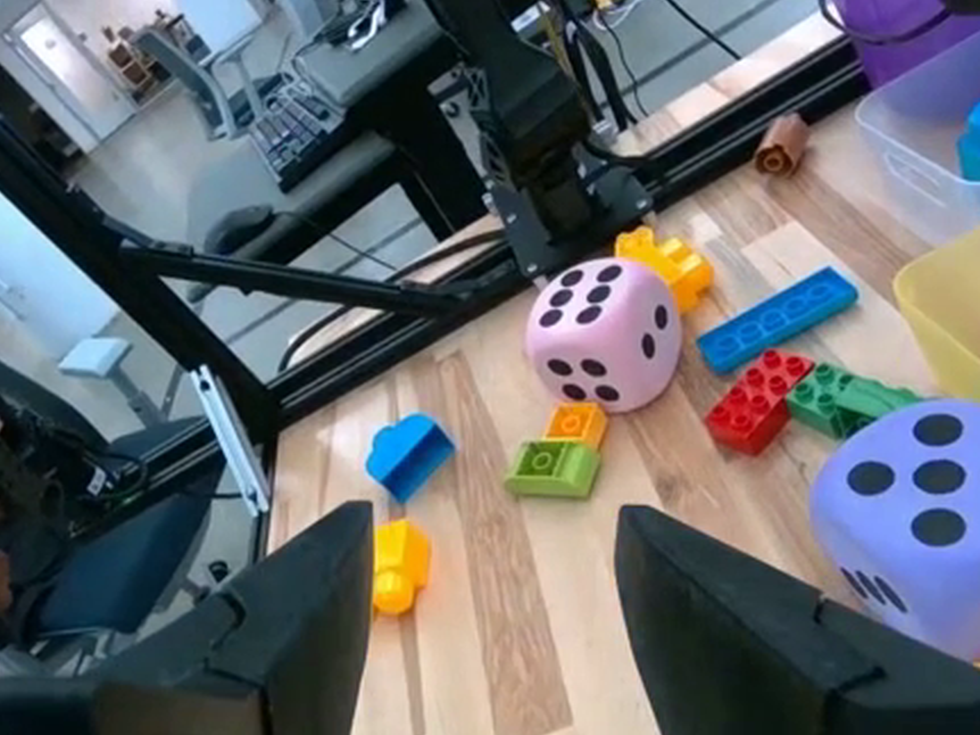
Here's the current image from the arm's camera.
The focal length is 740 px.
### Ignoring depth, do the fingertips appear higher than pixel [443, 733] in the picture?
Yes.

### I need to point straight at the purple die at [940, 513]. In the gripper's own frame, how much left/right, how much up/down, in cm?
Right: 18.1 cm, down: 7.9 cm.

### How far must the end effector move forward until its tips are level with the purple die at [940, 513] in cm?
Roughly 14.9 cm.

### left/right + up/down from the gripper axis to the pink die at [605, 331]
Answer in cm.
Right: 10.0 cm, down: 6.4 cm.

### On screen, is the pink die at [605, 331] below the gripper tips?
No.

